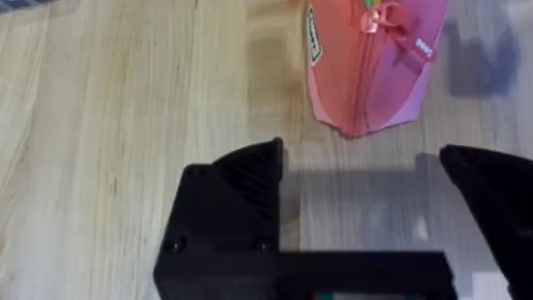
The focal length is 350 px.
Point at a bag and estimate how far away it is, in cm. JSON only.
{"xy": [370, 44], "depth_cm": 18.8}
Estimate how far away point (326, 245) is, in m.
0.250
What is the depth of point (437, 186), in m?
0.250
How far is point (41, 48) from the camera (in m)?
0.314
